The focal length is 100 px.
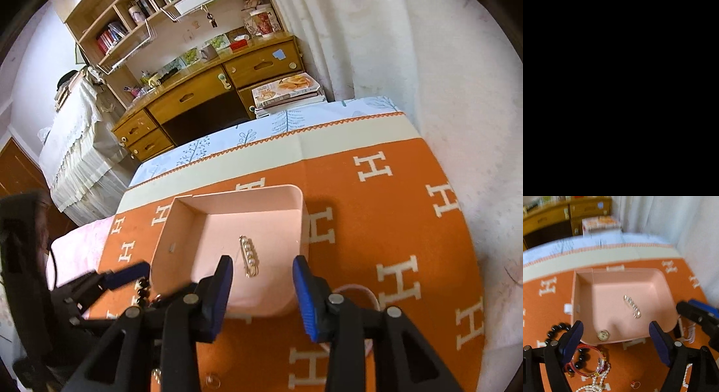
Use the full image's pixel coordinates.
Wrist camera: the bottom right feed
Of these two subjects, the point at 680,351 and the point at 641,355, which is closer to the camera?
the point at 680,351

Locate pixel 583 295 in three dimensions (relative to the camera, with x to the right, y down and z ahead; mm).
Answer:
(-77, 3, 207)

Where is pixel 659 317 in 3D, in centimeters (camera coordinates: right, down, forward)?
(8.3, 4.9, 21.0)

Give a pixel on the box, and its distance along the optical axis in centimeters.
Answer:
[664, 289], 20.4 centimeters

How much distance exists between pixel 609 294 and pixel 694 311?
16.5 cm

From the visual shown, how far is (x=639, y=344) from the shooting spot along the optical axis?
0.18 metres

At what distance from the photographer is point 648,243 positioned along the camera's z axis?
0.35 m

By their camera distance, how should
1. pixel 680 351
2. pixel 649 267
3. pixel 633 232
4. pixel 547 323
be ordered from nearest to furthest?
pixel 680 351
pixel 547 323
pixel 649 267
pixel 633 232

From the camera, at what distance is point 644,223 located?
484mm

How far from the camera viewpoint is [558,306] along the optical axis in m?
0.19

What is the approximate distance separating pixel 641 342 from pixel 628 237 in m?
0.35

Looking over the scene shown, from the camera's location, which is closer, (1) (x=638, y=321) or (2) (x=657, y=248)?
(1) (x=638, y=321)

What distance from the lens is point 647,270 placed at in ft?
0.70

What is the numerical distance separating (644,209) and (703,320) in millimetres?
620

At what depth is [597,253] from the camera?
283mm

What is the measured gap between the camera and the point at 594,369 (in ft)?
0.48

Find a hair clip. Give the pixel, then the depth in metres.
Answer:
(632, 307), 0.212 metres

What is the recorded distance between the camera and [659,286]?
220 mm

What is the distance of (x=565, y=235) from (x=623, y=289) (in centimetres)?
93.8
